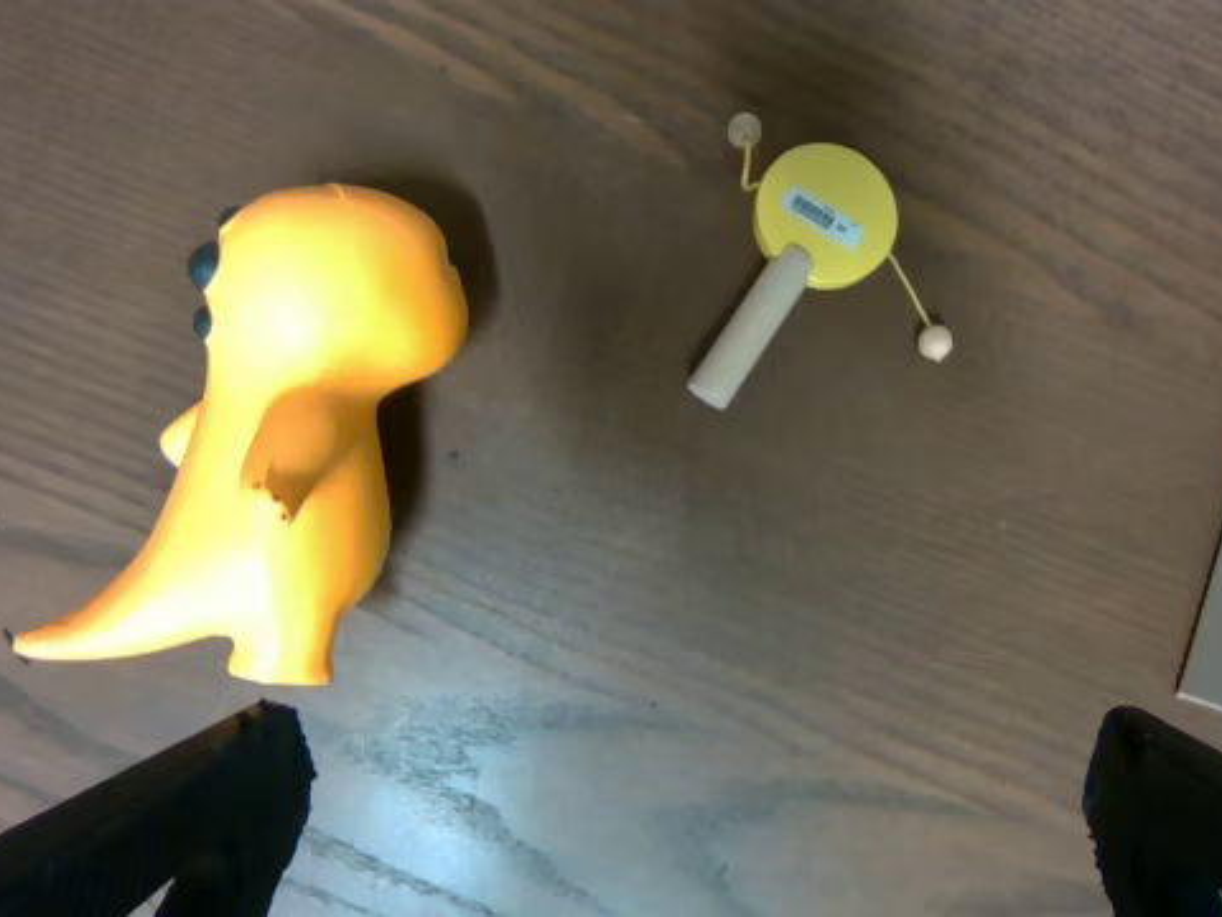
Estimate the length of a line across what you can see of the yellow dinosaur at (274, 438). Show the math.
Actual size ≈ 13.1 cm
Endpoints: (178, 644), (389, 197)
Size in the image = √((389 − 178)² + (644 − 197)²) = 494 px
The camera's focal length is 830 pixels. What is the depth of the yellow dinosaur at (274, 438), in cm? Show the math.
Distance from the camera = focal length × actual size / size in the image = 830 × 13.1 / 494 = 22.0 cm
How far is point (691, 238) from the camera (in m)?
0.286
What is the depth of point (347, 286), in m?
0.217
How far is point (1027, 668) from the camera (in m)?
0.293
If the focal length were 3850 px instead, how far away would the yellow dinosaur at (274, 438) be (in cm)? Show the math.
Distance from the camera = focal length × actual size / size in the image = 3850 × 13.1 / 494 = 102.1 cm
